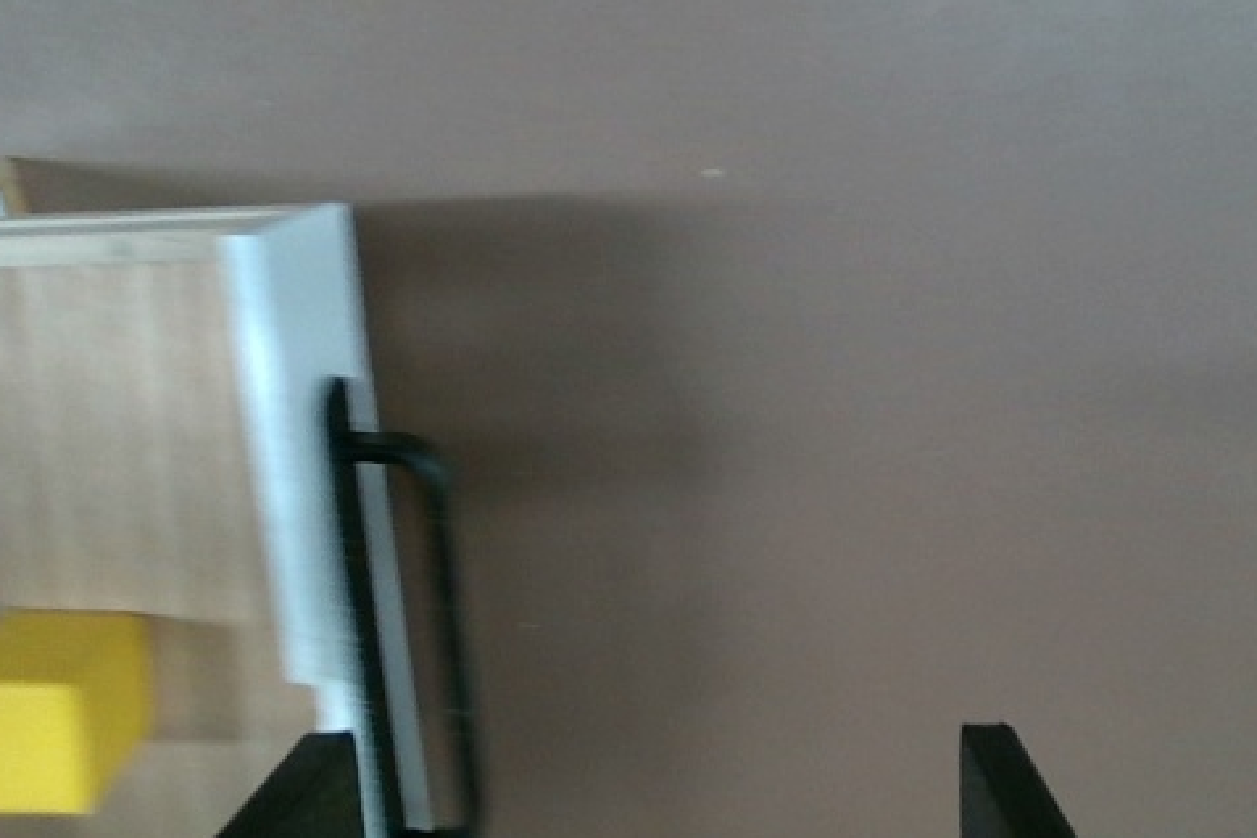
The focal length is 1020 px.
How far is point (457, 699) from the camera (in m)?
0.387
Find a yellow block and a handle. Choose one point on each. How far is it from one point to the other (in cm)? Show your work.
Yellow block: at (32, 710), depth ≈ 32.9 cm
Handle: at (357, 449), depth ≈ 33.0 cm
Difference in the image plane ≈ 13.7 cm
Depth difference = 33.0 - 32.9 = 0.1 cm
Straight-line distance = √(difference in the image plane² + depth difference²) = √(13.7² + 0.1²) = 13.7 cm
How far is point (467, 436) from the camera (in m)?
0.472
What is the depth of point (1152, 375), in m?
0.456
